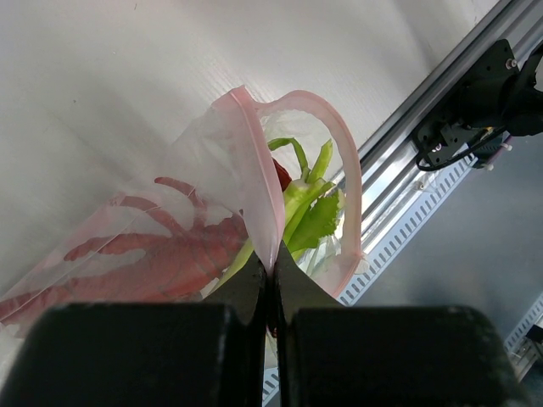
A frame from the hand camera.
Of pixel (406, 248) and pixel (190, 200), the lower depth value goes to pixel (190, 200).
Of the two, pixel (366, 160) and pixel (165, 308), the farther is pixel (366, 160).
The camera is separated from pixel (135, 212) by 306 mm.
In the real scene, pixel (165, 308) and pixel (282, 64) are separated by 354 mm, point to point.
In this image, the depth of pixel (282, 64) is roughly 351 mm.
The 3D distance between pixel (114, 75) and pixel (406, 248) comes to 413 mm.
From pixel (135, 212) to pixel (366, 160) it is 276 mm.
By my estimate, pixel (114, 75) is 294 mm from the camera.
